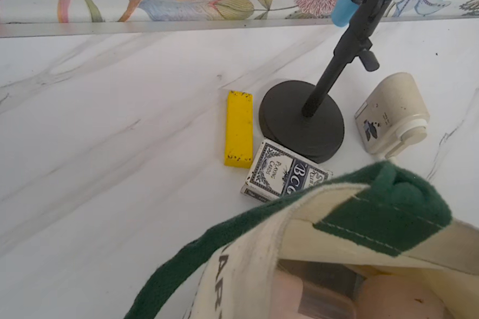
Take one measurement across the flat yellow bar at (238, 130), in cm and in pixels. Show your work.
Actual size ≈ 9.1 cm
Opposite edges: (238, 91), (238, 167)
Size in the image = 167 − 91 = 76 px
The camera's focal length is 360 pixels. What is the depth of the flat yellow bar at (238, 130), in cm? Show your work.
Distance = focal length × actual size / size in the image = 360 × 9.1 / 76 = 43.1 cm
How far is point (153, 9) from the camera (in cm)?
48.1
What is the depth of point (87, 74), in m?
0.408
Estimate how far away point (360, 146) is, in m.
0.471
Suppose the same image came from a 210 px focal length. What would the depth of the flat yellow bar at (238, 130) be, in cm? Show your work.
Distance = focal length × actual size / size in the image = 210 × 9.1 / 76 = 25.1 cm
